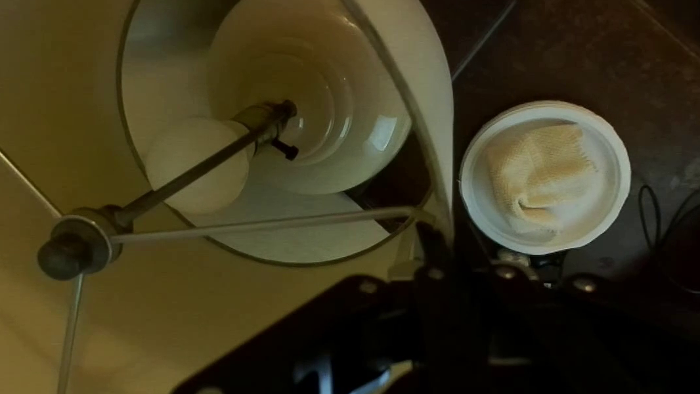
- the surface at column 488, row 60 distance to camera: 740 mm.
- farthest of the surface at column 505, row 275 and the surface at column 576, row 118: The surface at column 576, row 118.
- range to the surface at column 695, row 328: 102 mm.
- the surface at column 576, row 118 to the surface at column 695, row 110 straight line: 174 mm.
